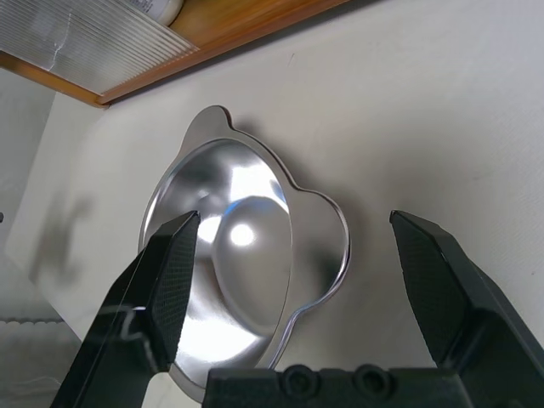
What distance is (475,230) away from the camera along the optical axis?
0.393ft

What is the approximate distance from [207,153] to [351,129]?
81 mm

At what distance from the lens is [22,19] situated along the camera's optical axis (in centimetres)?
27.4

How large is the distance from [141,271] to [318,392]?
0.046m

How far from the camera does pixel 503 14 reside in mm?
131

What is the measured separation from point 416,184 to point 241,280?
10.9 cm

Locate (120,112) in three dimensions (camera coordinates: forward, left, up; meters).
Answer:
(0.389, 0.172, 0.106)

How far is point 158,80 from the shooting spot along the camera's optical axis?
1.097 feet

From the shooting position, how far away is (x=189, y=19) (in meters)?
0.249

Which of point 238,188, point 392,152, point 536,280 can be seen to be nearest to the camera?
point 536,280

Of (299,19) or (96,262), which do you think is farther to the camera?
(96,262)

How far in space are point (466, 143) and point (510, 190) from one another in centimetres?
2.4

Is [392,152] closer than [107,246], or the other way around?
[392,152]

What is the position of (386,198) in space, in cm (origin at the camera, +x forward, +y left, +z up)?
(14.3, -5.1, 0.2)

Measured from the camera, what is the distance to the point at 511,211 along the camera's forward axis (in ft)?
0.376

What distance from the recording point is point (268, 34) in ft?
0.734

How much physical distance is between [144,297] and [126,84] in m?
0.343

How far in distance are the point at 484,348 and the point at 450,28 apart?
134 mm

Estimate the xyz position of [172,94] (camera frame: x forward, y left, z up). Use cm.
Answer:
(30.7, 8.8, 10.0)

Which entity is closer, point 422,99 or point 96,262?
point 422,99

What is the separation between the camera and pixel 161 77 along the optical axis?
31.1 cm

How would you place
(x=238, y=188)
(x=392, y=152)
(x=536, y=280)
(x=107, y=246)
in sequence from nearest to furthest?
(x=536, y=280) → (x=392, y=152) → (x=238, y=188) → (x=107, y=246)

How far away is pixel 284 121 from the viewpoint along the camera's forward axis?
19.7 centimetres
